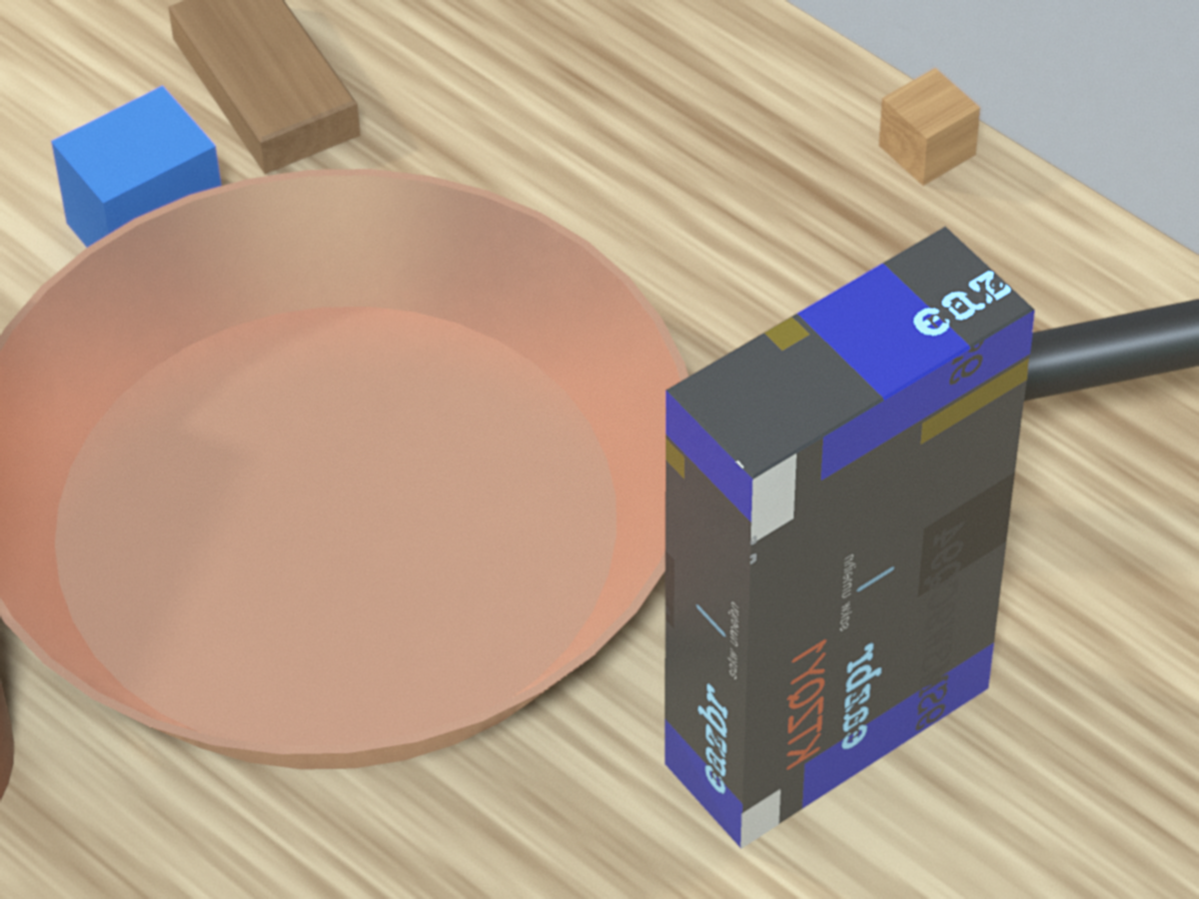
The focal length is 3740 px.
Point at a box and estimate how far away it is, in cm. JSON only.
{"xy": [839, 531], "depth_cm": 106.5}
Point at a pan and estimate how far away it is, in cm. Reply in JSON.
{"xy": [357, 460], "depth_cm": 125.4}
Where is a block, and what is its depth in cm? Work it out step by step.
Location: (131, 164)
Opposite edges: (61, 195), (202, 131)
Apparent span = √((202 − 61)² + (195 − 131)²) = 155 px
Real span ≈ 5.6 cm
Distance = focal length × real span / apparent span = 3740 × 5.6 / 155 = 135.1 cm
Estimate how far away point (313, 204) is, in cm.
128.3
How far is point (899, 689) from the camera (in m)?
1.158
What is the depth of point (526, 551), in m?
1.230
